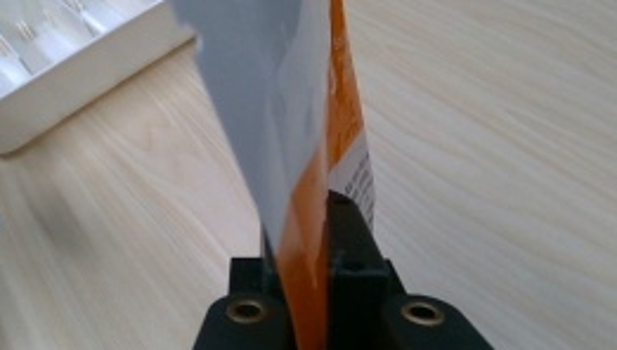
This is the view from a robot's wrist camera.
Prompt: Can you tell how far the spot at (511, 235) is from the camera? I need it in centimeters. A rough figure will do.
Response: 28 centimeters

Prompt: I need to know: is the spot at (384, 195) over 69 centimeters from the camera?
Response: nope

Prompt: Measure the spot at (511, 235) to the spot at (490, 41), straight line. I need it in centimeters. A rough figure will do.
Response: 16 centimeters

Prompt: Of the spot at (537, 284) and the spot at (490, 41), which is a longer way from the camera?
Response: the spot at (490, 41)

